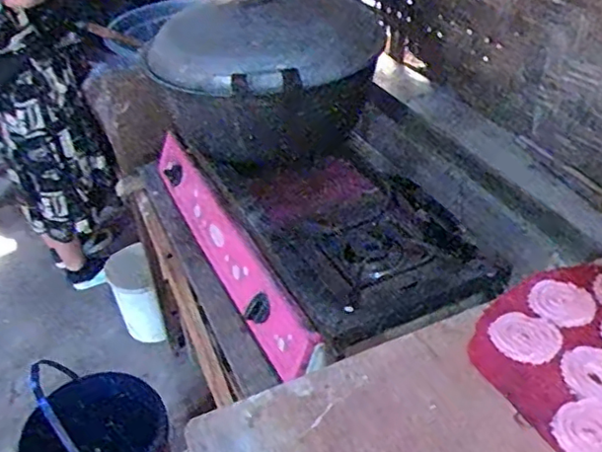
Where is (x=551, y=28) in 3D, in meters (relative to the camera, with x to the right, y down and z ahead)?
(0.455, -0.360, 1.158)

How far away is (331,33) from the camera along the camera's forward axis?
1113mm

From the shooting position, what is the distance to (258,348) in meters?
1.013

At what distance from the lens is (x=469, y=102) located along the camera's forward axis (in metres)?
1.387

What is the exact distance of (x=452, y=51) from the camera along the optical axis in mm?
1421

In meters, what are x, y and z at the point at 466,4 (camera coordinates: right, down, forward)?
(0.349, -0.468, 1.346)

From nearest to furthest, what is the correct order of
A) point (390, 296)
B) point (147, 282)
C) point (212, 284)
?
1. point (390, 296)
2. point (212, 284)
3. point (147, 282)

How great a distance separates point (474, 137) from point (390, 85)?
0.797ft

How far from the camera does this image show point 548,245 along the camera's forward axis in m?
1.153

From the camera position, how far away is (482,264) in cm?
96.0

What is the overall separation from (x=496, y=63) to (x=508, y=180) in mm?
251

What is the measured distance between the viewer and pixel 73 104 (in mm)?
1536

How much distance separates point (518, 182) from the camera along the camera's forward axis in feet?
4.112

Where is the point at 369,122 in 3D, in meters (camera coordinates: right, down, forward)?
(0.141, -0.212, 1.307)

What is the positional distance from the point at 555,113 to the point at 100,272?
139.0cm

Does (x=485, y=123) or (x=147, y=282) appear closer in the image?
(x=485, y=123)

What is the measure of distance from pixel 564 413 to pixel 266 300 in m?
0.462

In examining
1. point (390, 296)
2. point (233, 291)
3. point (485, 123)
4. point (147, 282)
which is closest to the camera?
point (390, 296)

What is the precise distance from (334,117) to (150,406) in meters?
0.779

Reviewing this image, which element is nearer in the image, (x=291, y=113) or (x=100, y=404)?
(x=291, y=113)

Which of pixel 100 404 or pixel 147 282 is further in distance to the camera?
pixel 147 282

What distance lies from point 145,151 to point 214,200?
0.957 feet

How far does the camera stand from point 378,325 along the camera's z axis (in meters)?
0.886
